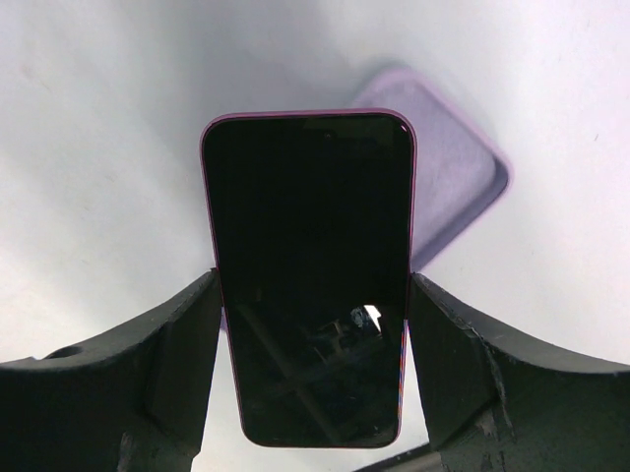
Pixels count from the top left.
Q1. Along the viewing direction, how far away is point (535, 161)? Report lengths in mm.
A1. 166

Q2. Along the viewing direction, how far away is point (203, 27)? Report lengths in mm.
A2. 143

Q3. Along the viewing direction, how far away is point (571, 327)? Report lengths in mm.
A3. 211

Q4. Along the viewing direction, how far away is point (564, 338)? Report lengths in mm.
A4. 214

